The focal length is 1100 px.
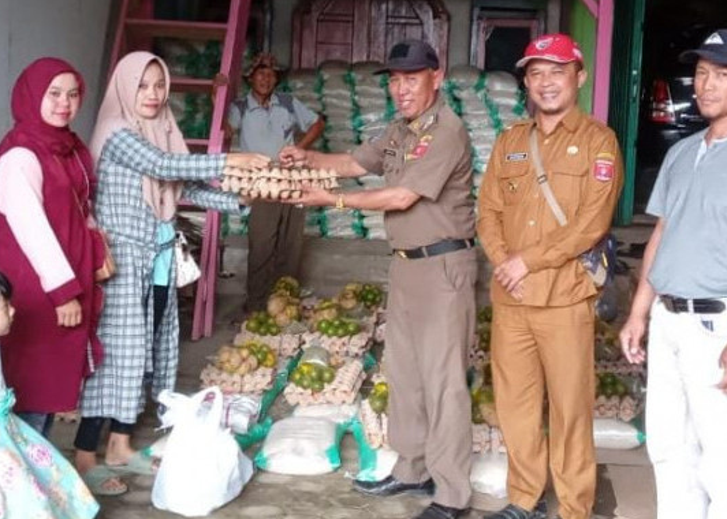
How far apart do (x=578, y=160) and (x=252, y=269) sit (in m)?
4.58

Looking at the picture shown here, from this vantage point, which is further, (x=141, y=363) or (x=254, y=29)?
(x=254, y=29)

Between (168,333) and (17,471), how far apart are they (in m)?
1.41

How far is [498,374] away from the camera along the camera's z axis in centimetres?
426

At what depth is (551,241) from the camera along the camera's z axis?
3951 millimetres

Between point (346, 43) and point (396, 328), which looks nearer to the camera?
point (396, 328)

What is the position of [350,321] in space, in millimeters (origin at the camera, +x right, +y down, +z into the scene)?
(-81, 389, 6921)

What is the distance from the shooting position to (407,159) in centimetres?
432

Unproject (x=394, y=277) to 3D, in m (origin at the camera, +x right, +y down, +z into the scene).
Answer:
(0.13, 0.08, 4.54)

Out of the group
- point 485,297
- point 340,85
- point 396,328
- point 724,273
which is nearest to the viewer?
point 724,273

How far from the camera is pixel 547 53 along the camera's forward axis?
3.87 meters

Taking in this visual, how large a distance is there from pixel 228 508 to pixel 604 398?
2079 millimetres

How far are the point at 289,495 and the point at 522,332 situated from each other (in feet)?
4.34

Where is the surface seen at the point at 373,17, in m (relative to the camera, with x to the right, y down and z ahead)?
(0.11, -2.54, 11.50)

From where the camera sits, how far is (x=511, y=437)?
4.27 metres

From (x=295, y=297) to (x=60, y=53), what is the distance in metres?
2.31

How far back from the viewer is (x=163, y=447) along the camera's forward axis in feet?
16.4

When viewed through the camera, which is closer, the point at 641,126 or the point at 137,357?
the point at 137,357

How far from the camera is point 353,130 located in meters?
10.3

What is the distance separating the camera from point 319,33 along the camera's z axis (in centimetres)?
1158

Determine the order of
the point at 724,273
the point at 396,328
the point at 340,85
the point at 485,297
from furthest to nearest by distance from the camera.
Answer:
the point at 340,85
the point at 485,297
the point at 396,328
the point at 724,273

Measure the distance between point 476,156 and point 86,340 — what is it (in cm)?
634

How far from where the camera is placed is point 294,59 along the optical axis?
38.0 ft
